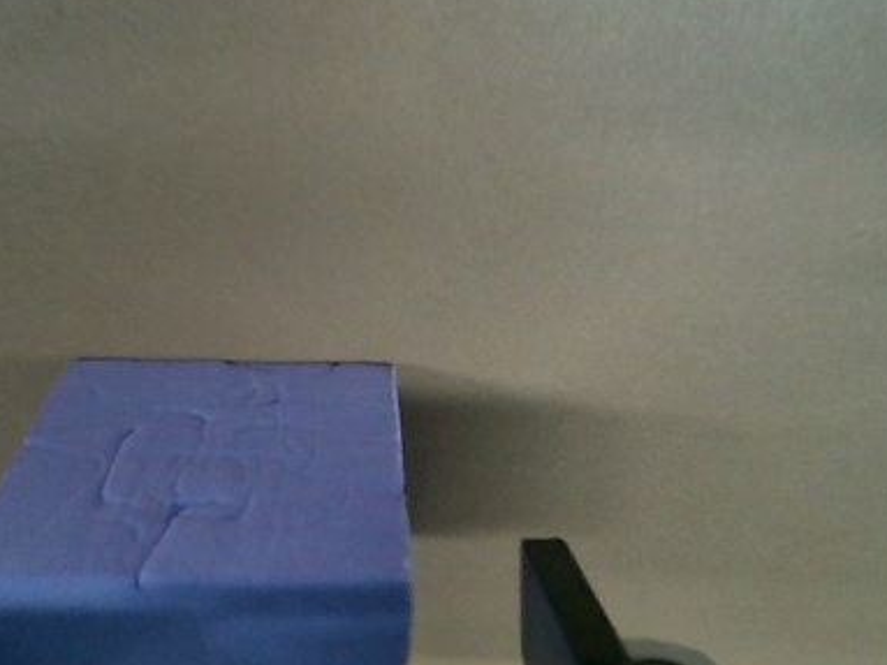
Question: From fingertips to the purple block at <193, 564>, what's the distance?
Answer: 5.3 centimeters

